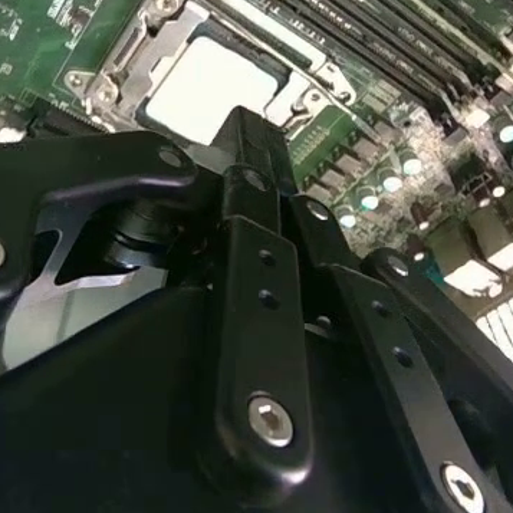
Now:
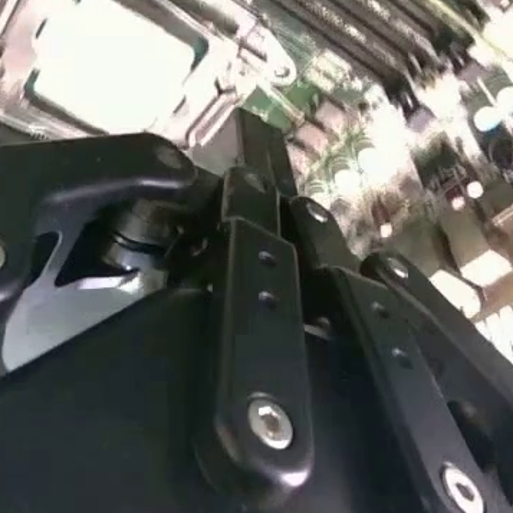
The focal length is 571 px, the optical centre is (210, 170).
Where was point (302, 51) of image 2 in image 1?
[361, 81]
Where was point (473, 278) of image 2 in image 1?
[497, 263]
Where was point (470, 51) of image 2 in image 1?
[497, 81]
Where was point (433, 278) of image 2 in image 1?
[462, 267]
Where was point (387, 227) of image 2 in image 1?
[424, 224]
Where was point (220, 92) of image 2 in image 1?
[294, 113]
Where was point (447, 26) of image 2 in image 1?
[479, 61]
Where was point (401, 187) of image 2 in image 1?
[436, 190]
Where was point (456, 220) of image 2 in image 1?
[481, 217]
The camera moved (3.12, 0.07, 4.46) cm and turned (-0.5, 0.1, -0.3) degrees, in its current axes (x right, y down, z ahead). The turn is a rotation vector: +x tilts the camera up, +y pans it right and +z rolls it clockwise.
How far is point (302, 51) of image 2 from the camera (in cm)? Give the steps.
In image 1: (361, 81)
Lens distortion: small
With the camera's turn undone = (361, 81) rotated by (0.5, -0.1, 0.3) degrees = (361, 77)
Disparity in x = 361 - 302 = 59 px
Pixels from centre = 361 - 210 = 151 px
Depth = (focal length * move right - pixels from centre * move ahead) / disparity = (571 * 3.12 - 151 * 4.46) / 59 = (1781.52 - 673.46) / 59 = 1108.06 / 59 = 18.8 cm
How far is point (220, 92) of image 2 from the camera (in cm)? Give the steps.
In image 1: (294, 113)
Lens distortion: small
With the camera's turn undone = (294, 113) rotated by (0.5, -0.1, 0.3) degrees = (293, 108)
Disparity in x = 293 - 220 = 73 px
Pixels from centre = 293 - 210 = 83 px
Depth = (focal length * move right - pixels from centre * move ahead) / disparity = (571 * 3.12 - 83 * 4.46) / 73 = (1781.52 - 370.18) / 73 = 1411.34 / 73 = 19.3 cm
